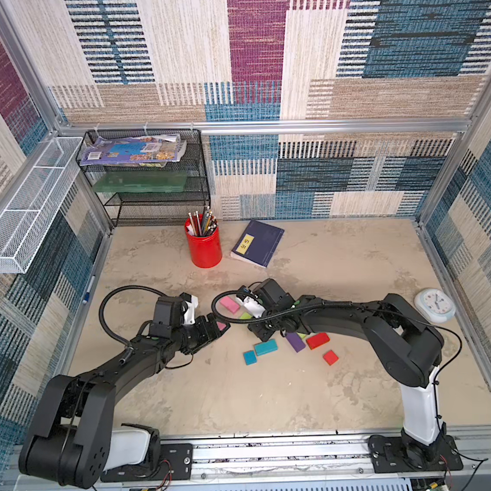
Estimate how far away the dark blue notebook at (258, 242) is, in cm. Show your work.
Edges: (238, 233), (277, 250)
True size ≈ 15.0 cm
Apparent size = sqrt((277 - 238)^2 + (250 - 233)^2) = 43 px
Focal length ≈ 330 px
Depth = focal length * true size / apparent size = 330 * 15.0 / 43 = 115.1 cm
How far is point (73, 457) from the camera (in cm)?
41.7
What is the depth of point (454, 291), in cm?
109.2
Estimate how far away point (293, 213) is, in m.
1.262
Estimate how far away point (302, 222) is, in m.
1.261
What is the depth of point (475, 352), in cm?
93.0
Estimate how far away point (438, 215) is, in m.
1.188
